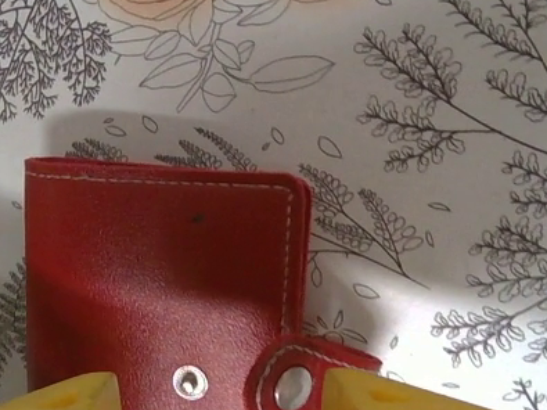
In this image, the depth of the spot at pixel (513, 85) is roughly 126 mm.
The camera is separated from the spot at pixel (519, 182) by 129 mm.
Looking at the spot at pixel (256, 128) and the spot at pixel (86, 385), the camera sits closer to the spot at pixel (86, 385).
The distance of the spot at pixel (256, 128) from the spot at pixel (519, 182) is about 62 mm.
